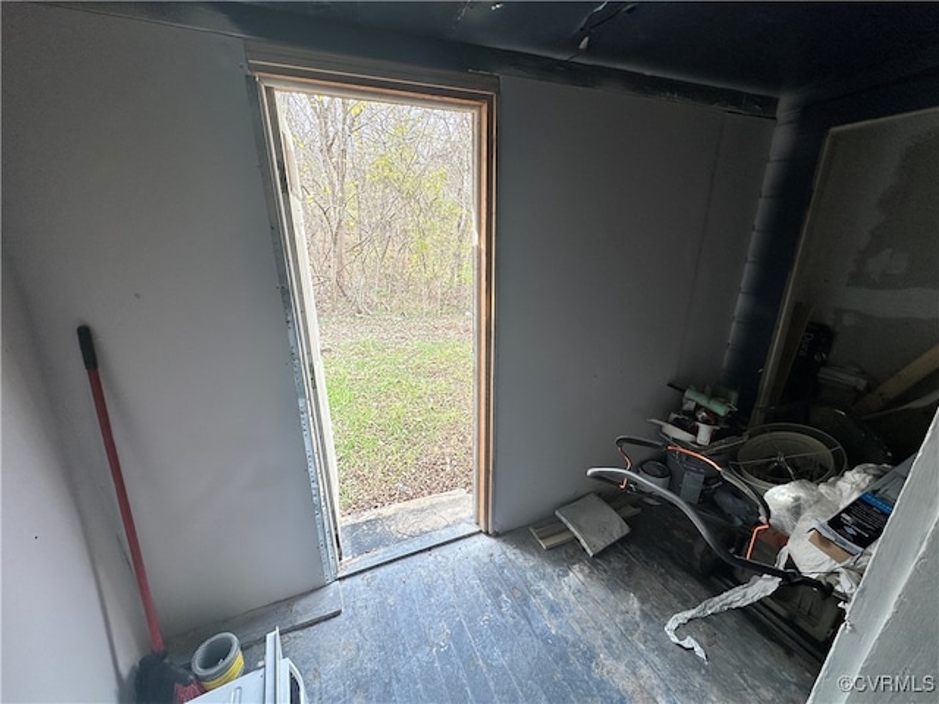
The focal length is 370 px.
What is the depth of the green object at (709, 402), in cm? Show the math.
Edge pixels: (685, 390), (731, 414)
Actual size: about 26.8 cm
Apparent size = sqrt((731 - 685)^2 + (414 - 390)^2) = 52 px
Depth = focal length * actual size / apparent size = 370 * 26.8 / 52 = 190.7 cm
